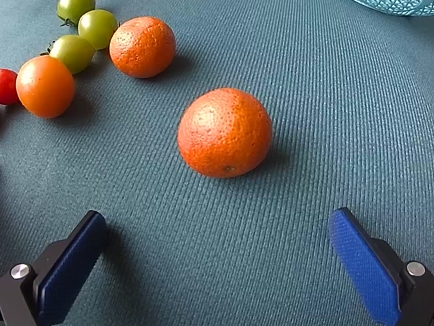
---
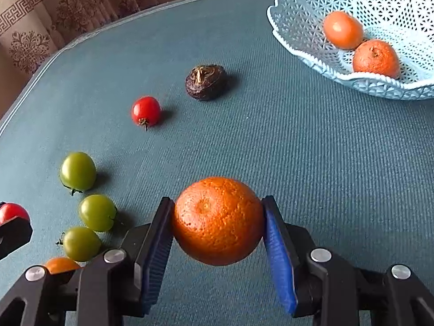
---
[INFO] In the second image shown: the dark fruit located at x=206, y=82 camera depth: 9.6 inches
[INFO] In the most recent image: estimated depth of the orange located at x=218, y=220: 4.0 inches
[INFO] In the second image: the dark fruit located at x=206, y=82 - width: 1.6 inches
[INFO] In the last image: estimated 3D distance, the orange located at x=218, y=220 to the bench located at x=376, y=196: 4.2 inches
